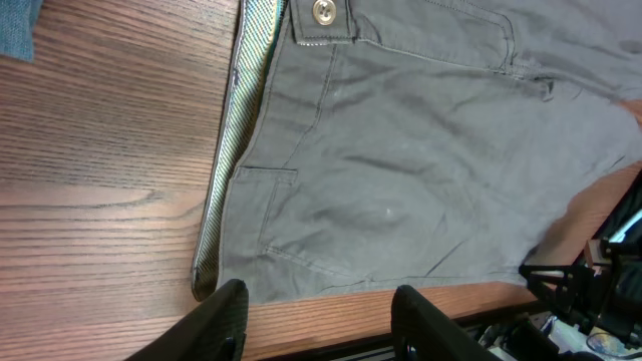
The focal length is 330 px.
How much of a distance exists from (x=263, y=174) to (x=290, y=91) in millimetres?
66

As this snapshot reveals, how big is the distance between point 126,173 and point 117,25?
3.43 inches

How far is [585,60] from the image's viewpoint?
349 millimetres

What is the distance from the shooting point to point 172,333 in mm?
62

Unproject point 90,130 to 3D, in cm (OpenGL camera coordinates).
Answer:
(-13.4, 2.9, -18.7)

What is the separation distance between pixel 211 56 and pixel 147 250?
14.6 cm

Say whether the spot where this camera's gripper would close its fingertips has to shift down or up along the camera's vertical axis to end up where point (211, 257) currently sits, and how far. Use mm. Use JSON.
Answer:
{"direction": "down", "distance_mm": 28}

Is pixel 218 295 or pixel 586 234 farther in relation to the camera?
pixel 586 234

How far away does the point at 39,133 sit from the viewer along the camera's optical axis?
0.177 meters

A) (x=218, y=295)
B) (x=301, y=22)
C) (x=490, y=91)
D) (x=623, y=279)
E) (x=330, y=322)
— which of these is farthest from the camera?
(x=623, y=279)

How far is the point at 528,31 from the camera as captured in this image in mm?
294

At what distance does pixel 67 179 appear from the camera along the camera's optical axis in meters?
0.193

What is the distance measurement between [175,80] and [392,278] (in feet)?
1.028

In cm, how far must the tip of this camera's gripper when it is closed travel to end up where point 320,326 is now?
30.9

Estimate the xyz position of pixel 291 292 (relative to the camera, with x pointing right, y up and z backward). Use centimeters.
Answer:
(-3.1, -11.0, -32.4)

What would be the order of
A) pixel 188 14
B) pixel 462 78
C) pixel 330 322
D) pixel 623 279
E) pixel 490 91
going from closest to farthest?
pixel 188 14 < pixel 462 78 < pixel 490 91 < pixel 330 322 < pixel 623 279

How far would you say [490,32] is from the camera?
0.905 feet

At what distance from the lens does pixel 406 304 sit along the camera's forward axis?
8.1 cm

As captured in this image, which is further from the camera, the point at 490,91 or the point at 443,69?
the point at 490,91

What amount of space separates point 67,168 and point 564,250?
71.1cm

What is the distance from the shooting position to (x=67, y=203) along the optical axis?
0.199 m

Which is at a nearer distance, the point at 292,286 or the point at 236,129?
the point at 236,129

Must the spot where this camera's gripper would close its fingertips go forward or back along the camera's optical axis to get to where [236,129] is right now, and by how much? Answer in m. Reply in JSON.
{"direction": "forward", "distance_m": 0.128}

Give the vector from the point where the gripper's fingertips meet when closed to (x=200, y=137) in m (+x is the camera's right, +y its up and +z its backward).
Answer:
(-0.080, 0.063, -0.120)

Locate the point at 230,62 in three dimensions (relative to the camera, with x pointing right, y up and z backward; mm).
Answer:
(-57, 74, -201)

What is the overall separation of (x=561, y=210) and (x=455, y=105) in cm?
33.2

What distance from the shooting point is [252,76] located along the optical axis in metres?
0.211
